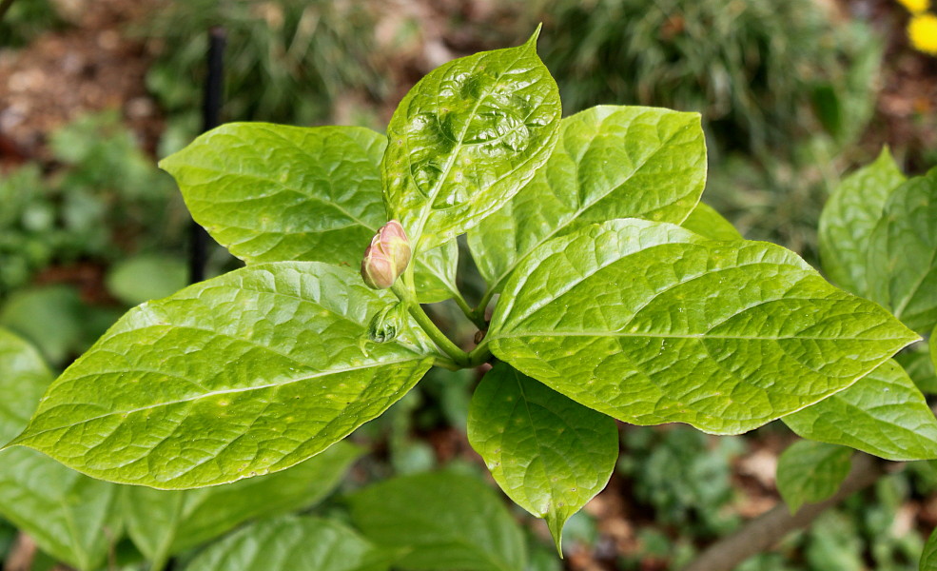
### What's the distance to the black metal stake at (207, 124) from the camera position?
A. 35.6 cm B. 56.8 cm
B

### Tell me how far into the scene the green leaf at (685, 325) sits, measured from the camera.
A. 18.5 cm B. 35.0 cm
B

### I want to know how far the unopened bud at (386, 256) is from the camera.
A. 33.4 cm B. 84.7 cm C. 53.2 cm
A

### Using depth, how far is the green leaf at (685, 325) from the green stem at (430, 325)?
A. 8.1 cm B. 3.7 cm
A

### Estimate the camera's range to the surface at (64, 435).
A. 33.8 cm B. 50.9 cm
A

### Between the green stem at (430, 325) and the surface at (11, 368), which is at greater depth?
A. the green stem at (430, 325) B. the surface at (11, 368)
B

